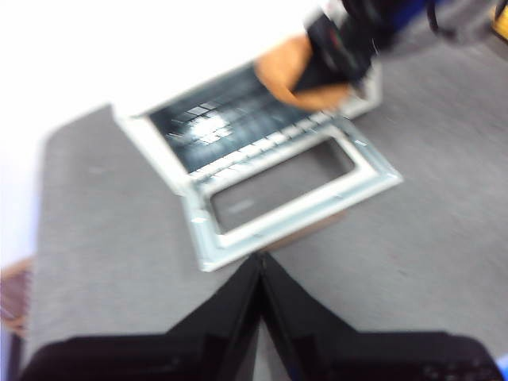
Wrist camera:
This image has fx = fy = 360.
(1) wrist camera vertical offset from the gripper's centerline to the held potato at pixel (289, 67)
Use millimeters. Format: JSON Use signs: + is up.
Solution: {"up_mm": 59}
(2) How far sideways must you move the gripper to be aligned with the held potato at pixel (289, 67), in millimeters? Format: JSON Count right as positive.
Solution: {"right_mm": 33}
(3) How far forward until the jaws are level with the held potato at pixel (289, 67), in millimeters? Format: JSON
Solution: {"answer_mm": 344}
